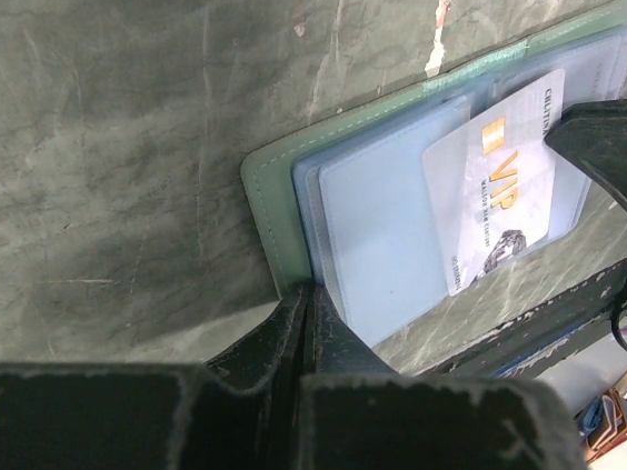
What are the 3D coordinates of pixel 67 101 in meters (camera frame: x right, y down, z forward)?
(-0.048, -0.026, 0.086)

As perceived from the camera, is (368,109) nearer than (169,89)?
No

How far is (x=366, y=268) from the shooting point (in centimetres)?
14.8

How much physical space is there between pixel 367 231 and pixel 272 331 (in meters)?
0.05

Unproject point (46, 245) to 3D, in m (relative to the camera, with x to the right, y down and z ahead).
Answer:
(-0.061, 0.002, 0.100)

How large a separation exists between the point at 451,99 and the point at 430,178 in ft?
0.08

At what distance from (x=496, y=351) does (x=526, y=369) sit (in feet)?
0.22

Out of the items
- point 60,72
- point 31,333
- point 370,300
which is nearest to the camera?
point 60,72

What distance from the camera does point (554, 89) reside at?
0.14 metres

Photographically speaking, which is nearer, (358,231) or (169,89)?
(169,89)

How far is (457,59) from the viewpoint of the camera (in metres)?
0.13

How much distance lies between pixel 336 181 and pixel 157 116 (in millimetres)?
48

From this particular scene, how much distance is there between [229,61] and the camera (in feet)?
0.32

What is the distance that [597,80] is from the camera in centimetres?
15.1

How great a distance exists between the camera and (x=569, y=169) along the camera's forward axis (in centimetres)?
17.0

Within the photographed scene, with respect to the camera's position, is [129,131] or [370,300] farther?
[370,300]

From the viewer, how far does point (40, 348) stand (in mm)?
115

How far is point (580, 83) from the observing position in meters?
0.15

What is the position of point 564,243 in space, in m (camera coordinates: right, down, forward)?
(0.148, 0.005, 0.250)

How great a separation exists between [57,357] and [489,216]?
0.490 ft

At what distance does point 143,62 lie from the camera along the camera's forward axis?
8.9 centimetres

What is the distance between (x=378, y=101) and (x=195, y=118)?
0.05 meters

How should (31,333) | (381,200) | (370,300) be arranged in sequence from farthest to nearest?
1. (370,300)
2. (381,200)
3. (31,333)
